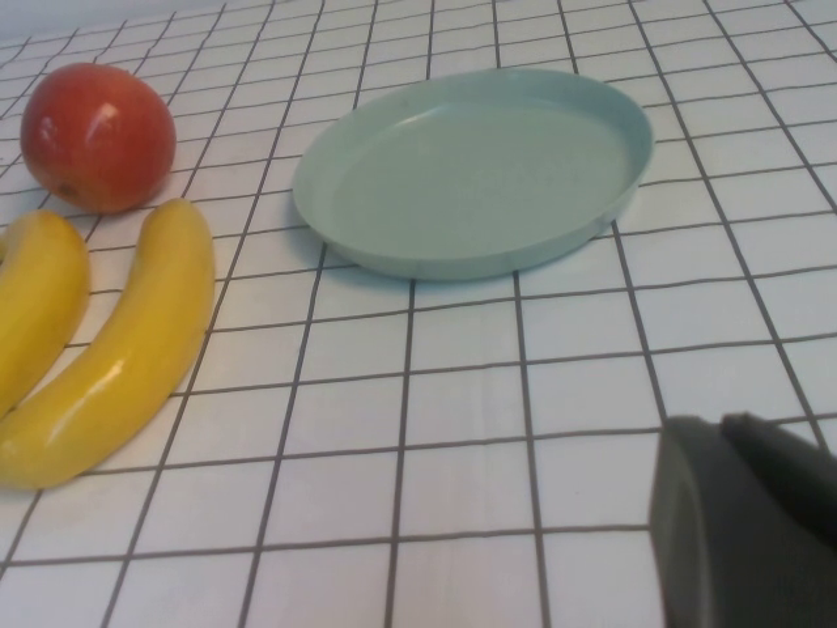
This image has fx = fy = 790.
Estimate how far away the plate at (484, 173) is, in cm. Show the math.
Physical span: about 20.6 cm
Opposite edges: (298, 210), (652, 139)
Span in the image = sqrt((652 - 298)^2 + (210 - 139)^2) = 361 px
Distance from the camera = focal length * physical span / span in the image = 790 * 20.6 / 361 = 45.1 cm
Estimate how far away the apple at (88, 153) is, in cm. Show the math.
Physical span: about 9.0 cm
Opposite edges: (64, 200), (131, 75)
Span in the image = sqrt((131 - 64)^2 + (200 - 75)^2) = 142 px
Distance from the camera = focal length * physical span / span in the image = 790 * 9.0 / 142 = 50.1 cm
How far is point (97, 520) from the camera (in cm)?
32.9
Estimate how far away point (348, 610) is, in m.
0.28
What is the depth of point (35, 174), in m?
0.50
